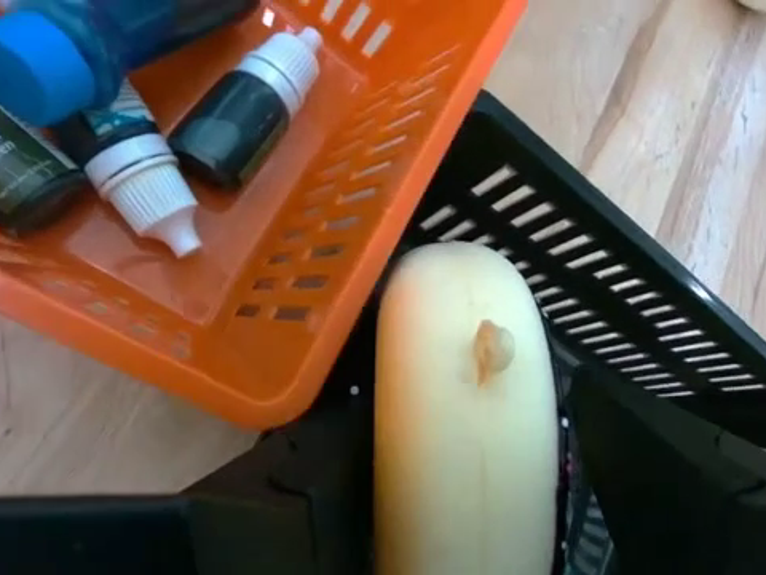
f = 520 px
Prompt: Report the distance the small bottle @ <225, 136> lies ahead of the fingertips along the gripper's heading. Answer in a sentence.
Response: The approach-axis offset between the TCP and the small bottle @ <225, 136> is 2.6 centimetres.

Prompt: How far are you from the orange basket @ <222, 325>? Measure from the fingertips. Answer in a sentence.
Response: Measured at the fingertips, my distance to the orange basket @ <222, 325> is 6.3 centimetres.

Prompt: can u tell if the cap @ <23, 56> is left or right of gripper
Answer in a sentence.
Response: To grasp the cap @ <23, 56>, the jaws have to slide left.

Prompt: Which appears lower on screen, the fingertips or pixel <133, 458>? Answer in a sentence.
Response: Pixel <133, 458> is lower in the frame.

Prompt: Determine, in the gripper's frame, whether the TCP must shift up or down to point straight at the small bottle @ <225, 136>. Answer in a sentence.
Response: In the tool frame, pointing straight at the small bottle @ <225, 136> requires the gripper to move up.

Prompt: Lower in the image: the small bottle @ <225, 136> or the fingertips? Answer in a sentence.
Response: In the image, the fingertips appear lower than the small bottle @ <225, 136>.

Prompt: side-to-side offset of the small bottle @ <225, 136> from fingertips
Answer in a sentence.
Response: Centering the tool tip on the small bottle @ <225, 136> calls for a sideways translation of 5.7 centimetres left.

